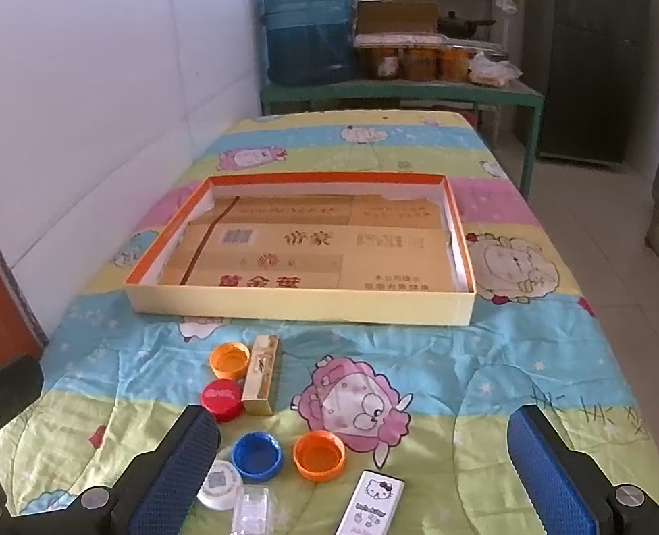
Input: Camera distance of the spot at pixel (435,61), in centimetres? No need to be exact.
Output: 109 centimetres
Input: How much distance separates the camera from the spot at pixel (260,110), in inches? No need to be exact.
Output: 44 inches
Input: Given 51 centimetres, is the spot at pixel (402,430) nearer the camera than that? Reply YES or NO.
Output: YES
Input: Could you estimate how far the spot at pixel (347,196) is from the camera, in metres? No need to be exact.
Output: 0.51 metres
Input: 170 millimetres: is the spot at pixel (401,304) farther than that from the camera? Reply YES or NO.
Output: YES
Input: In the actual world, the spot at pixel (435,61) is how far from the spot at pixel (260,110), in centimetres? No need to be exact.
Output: 52 centimetres
